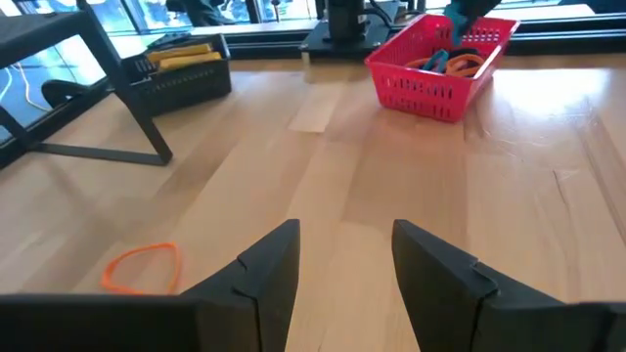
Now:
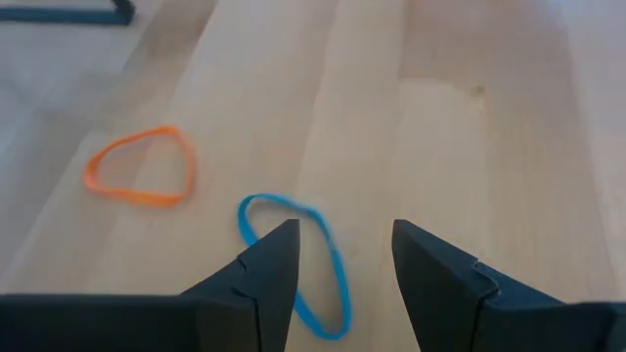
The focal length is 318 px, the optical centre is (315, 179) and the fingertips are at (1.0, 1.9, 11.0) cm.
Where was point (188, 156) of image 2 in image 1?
[177, 266]
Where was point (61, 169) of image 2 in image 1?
[87, 269]
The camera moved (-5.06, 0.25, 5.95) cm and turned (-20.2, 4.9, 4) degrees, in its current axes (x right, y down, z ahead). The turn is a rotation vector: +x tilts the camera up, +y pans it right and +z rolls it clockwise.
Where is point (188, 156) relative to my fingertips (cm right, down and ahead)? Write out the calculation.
Match in image 1: (177, 266)
Lens distortion: small
Without the rotation = (177, 266) rotated by (20.2, -4.9, -4) degrees = (152, 163)
Parallax in x = 152 - 188 = -36 px
Pixels from centre = 152 - 315 = -163 px
Depth = (focal length · move right - pixels from centre · move ahead) / parallax = (318 · (-5.06) - (-163) · 5.95) / (-36) = (-1609.08 - (-969.85)) / (-36) = -639.23 / (-36) = 17.8 cm
Right of the camera = (x - centre x) · depth / focal length = (188 - 315) · 17.8 / 318 = -7.1 cm
Down from the camera = (y - centre y) · depth / focal length = (156 - 179) · 17.8 / 318 = -1.3 cm
Offset = (right, down, depth) - fingertips = (-7.1, -1.3, 17.8) - (1.0, 1.9, 11.0) = (-8.1, -3.2, 6.8) cm
Is that point where the fingertips would close? no
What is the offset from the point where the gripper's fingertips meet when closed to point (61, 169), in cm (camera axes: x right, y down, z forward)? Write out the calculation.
Match in image 1: (87, 269)
Lens distortion: small
Without the rotation = (87, 269) rotated by (20.2, -4.9, -4) degrees = (58, 173)
Parallax in y = 173 - 169 = 4 px, too small to triangulate
Depth by eye ≈ 18.5 cm
Right of the camera ≈ -15.0 cm
Down from the camera ≈ -0.6 cm
Offset = (right, down, depth) - fingertips = (-15.0, -0.6, 18.5) - (1.0, 1.9, 11.0) = (-16.0, -2.5, 7.5) cm
Is that point where the fingertips would close? no
